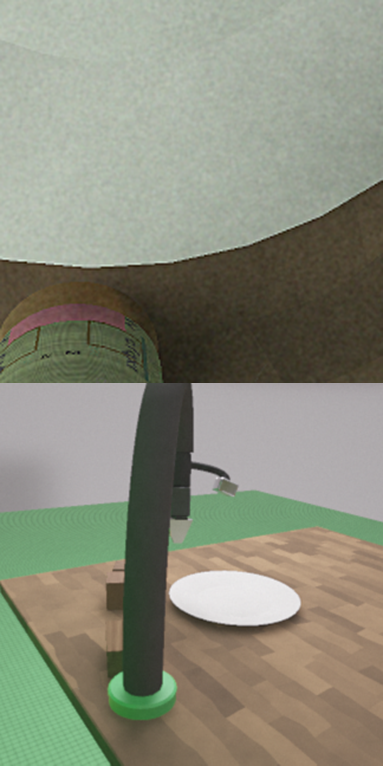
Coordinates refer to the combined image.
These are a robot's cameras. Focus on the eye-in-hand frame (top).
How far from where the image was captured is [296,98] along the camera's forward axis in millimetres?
215

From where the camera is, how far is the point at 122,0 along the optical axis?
20.9cm

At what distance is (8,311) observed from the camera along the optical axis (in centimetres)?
23.9

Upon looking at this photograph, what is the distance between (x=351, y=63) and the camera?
21.3 centimetres

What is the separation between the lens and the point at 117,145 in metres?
0.215

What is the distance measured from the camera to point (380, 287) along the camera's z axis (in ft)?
0.820
